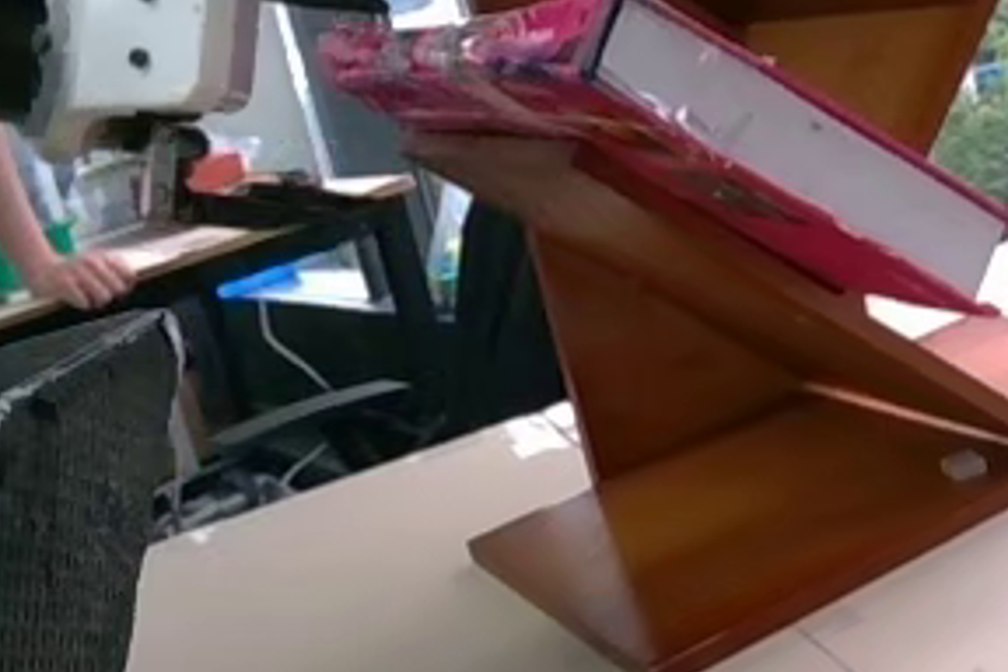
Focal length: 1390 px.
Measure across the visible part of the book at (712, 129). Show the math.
Physical span ≈ 16.9 cm
Edges: (445, 28), (1002, 239)
Span in the image = √((1002 − 445)² + (239 − 28)²) = 596 px
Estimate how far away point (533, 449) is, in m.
0.682
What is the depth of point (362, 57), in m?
0.472
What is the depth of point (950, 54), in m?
0.471
